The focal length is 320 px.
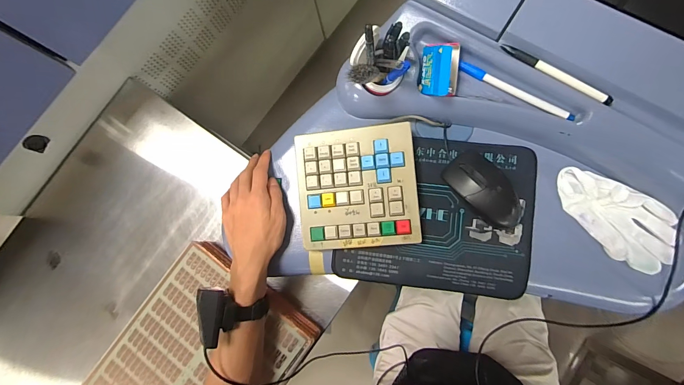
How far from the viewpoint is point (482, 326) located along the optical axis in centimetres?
66.6

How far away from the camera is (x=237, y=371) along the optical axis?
16.44 inches

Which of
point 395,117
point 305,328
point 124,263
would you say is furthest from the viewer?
point 124,263

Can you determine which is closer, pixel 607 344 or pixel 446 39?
pixel 446 39

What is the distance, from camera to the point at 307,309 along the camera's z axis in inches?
21.40

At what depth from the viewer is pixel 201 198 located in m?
0.590

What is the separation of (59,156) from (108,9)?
30.9cm

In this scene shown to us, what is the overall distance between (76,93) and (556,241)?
818 millimetres

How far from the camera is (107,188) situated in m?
0.613

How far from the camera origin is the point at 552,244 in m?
0.420

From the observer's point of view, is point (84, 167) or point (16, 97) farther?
point (84, 167)

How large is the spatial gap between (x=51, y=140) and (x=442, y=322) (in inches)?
31.99

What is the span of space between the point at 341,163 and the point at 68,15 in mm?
450

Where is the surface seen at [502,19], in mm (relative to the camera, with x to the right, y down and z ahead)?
(187, -201, 373)

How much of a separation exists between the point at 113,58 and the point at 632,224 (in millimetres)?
851

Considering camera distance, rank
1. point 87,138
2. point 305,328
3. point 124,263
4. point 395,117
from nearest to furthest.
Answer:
point 395,117 → point 305,328 → point 124,263 → point 87,138

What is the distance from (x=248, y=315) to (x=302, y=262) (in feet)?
0.327

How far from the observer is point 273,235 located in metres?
0.427

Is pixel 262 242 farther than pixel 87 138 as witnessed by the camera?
No

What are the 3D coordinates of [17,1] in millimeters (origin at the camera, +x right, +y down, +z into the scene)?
(-408, -239, 403)

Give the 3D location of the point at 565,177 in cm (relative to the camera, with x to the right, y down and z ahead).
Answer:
(28.3, -2.0, 40.8)

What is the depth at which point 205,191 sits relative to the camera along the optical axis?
0.591 m

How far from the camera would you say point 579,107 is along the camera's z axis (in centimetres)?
36.9
